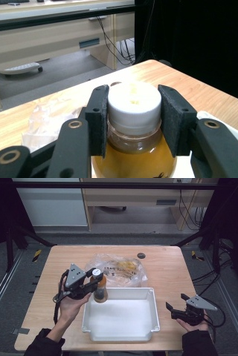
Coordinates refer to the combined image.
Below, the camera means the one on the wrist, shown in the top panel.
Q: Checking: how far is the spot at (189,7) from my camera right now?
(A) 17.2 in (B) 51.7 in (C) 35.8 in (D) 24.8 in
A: (B) 51.7 in
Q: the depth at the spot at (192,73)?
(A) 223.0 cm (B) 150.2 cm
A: (B) 150.2 cm
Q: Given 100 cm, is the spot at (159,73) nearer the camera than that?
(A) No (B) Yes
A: (B) Yes
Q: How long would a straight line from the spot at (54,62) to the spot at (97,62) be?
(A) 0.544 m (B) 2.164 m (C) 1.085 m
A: (A) 0.544 m
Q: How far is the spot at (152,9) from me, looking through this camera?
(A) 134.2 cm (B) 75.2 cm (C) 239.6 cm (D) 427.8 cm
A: (A) 134.2 cm
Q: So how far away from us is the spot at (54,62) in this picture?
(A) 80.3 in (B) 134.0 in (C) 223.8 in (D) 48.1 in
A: (A) 80.3 in
